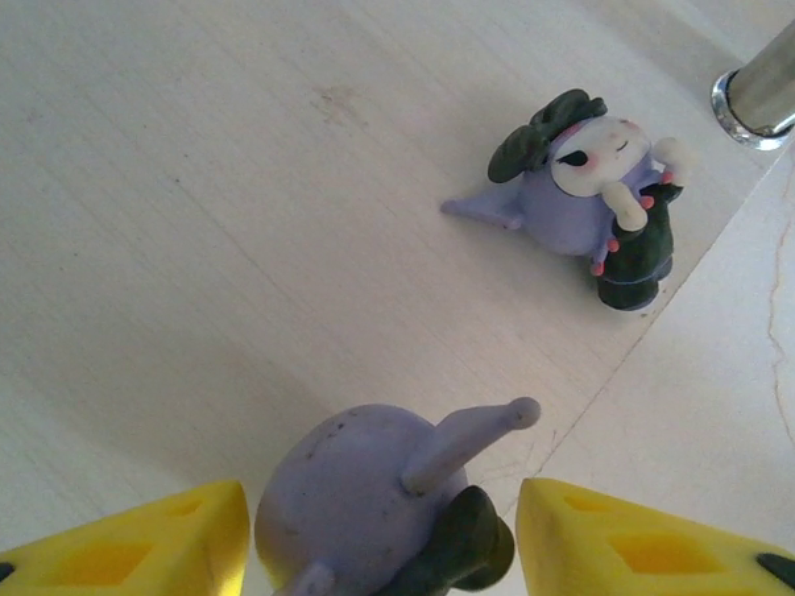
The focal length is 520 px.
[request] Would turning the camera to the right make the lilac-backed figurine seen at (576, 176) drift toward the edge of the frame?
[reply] No
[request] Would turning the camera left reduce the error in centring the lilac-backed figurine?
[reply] No
